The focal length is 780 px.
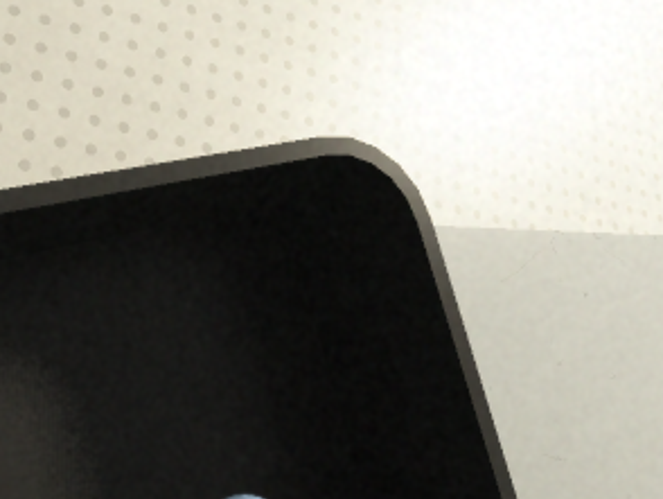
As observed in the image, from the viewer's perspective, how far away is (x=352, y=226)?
29.7cm

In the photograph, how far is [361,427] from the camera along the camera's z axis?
12.60 inches

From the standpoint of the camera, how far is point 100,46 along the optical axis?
0.306 metres

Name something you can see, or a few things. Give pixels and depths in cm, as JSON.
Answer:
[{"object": "bin", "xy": [91, 450], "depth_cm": 26.8}]

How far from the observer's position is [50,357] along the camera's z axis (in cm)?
26.6

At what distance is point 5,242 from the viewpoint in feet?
0.769

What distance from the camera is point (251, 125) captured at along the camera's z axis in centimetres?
33.9
